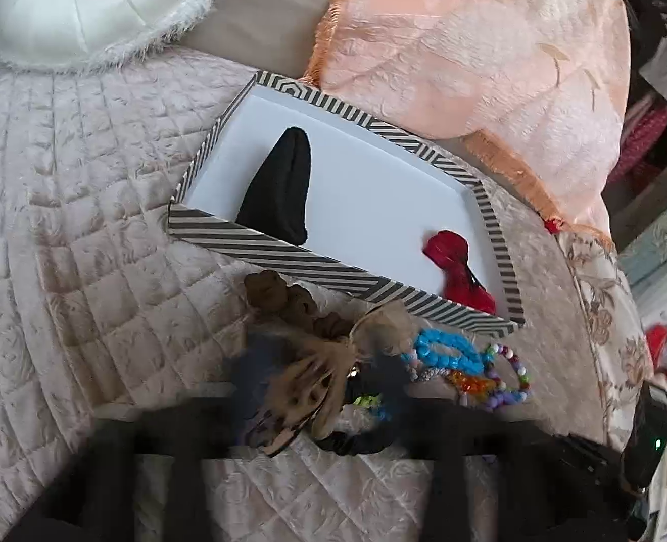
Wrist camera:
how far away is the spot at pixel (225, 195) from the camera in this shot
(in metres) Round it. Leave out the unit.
0.23
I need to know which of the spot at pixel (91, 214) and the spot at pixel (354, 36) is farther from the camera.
spot at pixel (354, 36)
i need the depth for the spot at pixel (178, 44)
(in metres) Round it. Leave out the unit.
0.36
